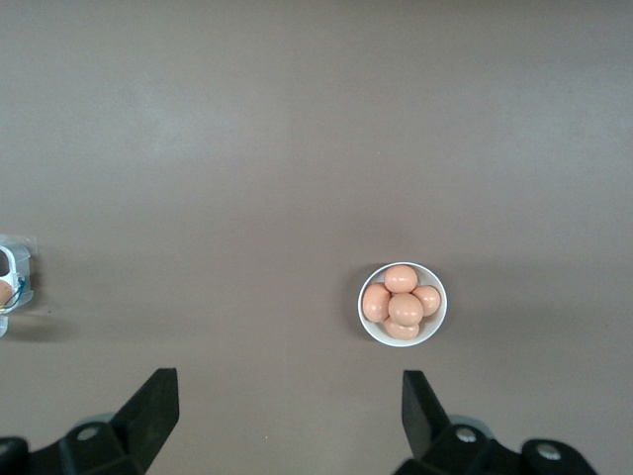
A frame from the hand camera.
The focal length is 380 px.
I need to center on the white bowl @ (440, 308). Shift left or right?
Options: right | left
right
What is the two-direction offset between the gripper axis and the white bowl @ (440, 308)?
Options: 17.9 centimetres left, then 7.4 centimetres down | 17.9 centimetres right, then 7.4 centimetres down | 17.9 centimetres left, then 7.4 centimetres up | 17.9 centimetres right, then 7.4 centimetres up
17.9 centimetres right, then 7.4 centimetres down
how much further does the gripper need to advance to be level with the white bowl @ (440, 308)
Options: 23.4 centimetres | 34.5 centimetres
34.5 centimetres
